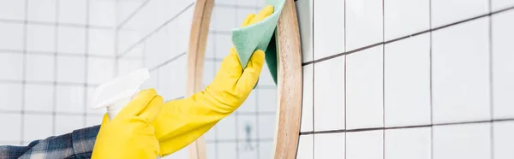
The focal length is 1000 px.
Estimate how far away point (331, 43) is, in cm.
137.0
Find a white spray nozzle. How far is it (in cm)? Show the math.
Pixel: (118, 91)
Edges: (91, 108), (148, 72)
Span in the image = √((148 - 91)² + (108 - 72)²) = 67 px
True span ≈ 9.5 cm
Distance from the camera = focal length × true span / span in the image = 1000 × 9.5 / 67 = 141.8 cm
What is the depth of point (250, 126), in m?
1.63
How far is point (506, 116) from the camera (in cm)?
104.1
